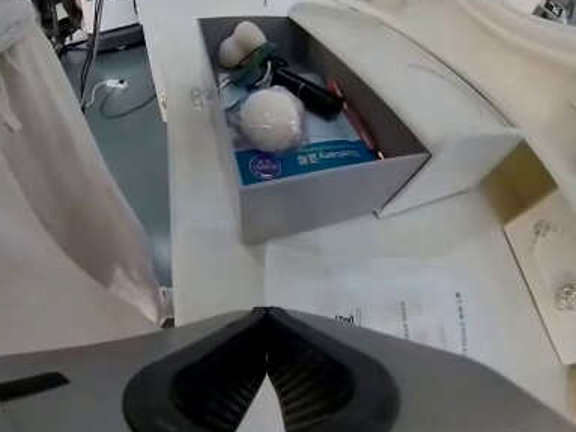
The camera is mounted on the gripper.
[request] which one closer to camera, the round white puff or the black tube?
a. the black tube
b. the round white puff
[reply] b.
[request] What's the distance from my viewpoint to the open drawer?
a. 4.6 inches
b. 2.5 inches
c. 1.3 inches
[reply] a.
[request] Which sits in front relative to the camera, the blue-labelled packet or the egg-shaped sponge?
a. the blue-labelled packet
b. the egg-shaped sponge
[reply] a.
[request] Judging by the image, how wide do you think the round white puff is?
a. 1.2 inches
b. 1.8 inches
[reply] b.
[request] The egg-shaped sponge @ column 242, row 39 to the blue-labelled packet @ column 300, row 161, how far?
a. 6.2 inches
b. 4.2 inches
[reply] a.
